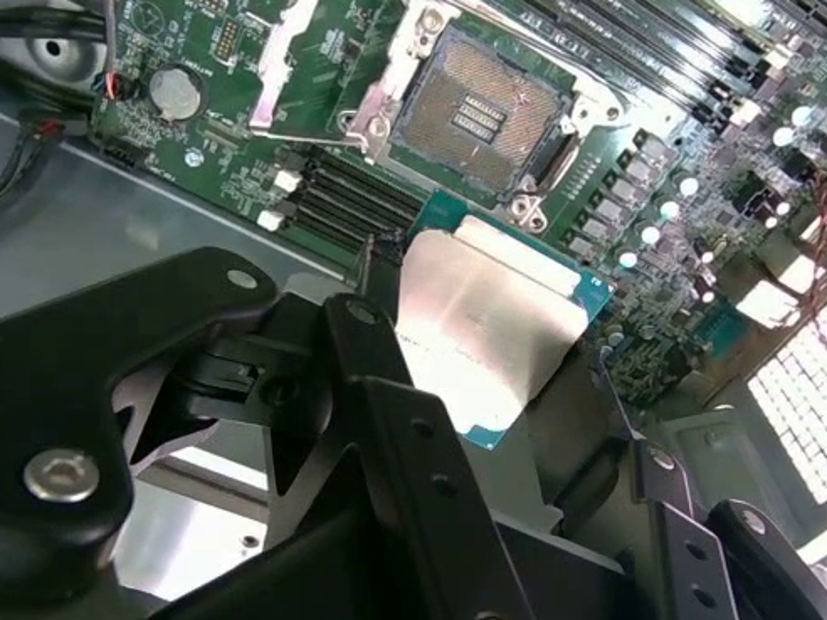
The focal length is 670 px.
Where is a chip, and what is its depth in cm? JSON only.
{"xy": [488, 333], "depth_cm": 15.0}
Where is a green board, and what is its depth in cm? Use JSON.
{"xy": [217, 27], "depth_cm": 25.8}
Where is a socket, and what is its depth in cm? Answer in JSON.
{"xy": [476, 113], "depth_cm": 27.2}
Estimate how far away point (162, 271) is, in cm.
9.9
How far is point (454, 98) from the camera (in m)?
0.268
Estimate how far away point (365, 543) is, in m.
0.078
